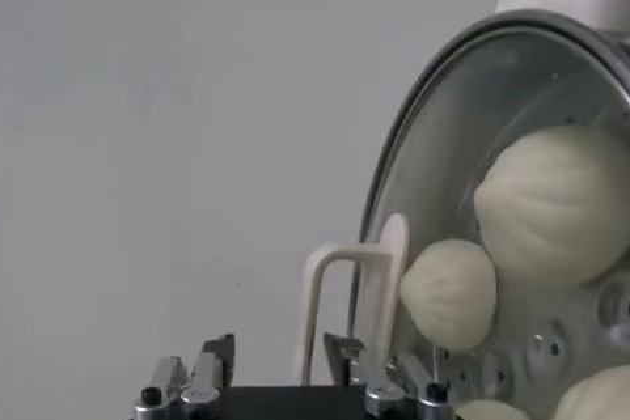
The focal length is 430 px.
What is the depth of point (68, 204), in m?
0.550
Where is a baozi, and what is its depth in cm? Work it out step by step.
Location: (447, 287)
Edge pixels: (447, 240), (447, 348)
Apparent size = 348 - 240 = 108 px
Physical size ≈ 7.7 cm
Depth = focal length * physical size / apparent size = 430 * 7.7 / 108 = 30.7 cm
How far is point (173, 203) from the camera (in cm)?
55.0
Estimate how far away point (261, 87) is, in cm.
52.4
